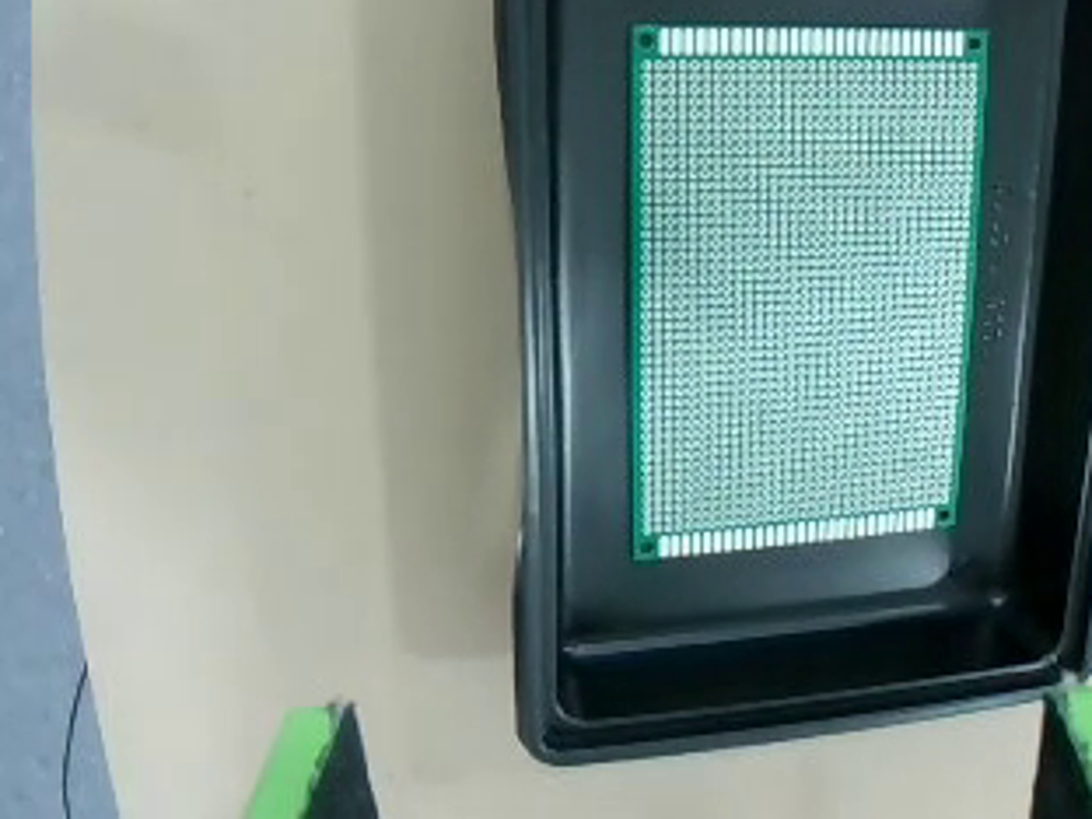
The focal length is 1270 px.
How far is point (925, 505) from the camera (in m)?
0.295
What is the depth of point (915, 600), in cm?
30.0
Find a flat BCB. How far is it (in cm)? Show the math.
Position in the image: (806, 285)
Endpoints: (810, 29), (810, 544)
Span in the image = 544 - 29 = 515 px
Actual span ~ 11.7 cm
Distance = focal length * actual span / span in the image = 1270 * 11.7 / 515 = 28.9 cm
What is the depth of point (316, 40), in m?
0.235
